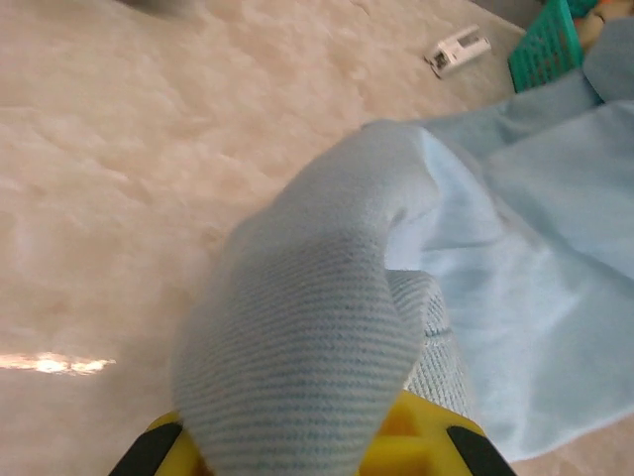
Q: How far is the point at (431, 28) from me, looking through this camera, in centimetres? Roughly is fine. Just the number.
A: 52
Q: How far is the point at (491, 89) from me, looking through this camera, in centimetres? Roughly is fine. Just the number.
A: 53
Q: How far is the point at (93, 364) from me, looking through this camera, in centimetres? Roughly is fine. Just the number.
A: 25
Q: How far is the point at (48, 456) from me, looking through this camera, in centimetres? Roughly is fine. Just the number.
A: 23
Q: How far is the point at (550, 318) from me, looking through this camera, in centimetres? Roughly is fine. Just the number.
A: 30
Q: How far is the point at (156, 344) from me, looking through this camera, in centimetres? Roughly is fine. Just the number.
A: 27
